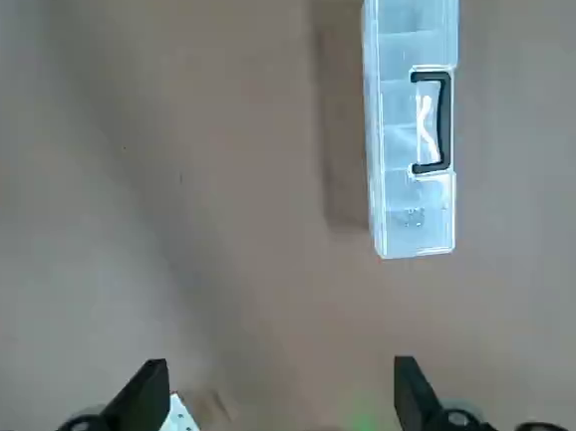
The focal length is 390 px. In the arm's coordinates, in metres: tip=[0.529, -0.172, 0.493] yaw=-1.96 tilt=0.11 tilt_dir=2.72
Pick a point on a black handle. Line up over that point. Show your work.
Black handle: pixel (442, 115)
Going straight down, the gripper lands at: (302, 192)
Gap right in the picture: about 0.180 m
Gap up in the picture: about 0.113 m
Picture right, in the arm's axes = (cos(yaw), sin(yaw)) = (cos(-1.96), sin(-1.96)) = (-0.379, -0.925)
Picture up, in the arm's axes = (-sin(yaw), cos(yaw)) = (0.925, -0.379)
Move = gap right * picture right + gap up * picture up = 0.180 * (-0.379, -0.925) + 0.113 * (0.925, -0.379) = (0.036, -0.209) m
Target = tip + move = (0.529, -0.172) + (0.036, -0.209) = (0.565, -0.381) m
Distance to move = sqrt(0.036^2 + (-0.209)^2) = 0.212 m
Already lined up (within 0.02 m)? 0.212 >= 0.02, so no
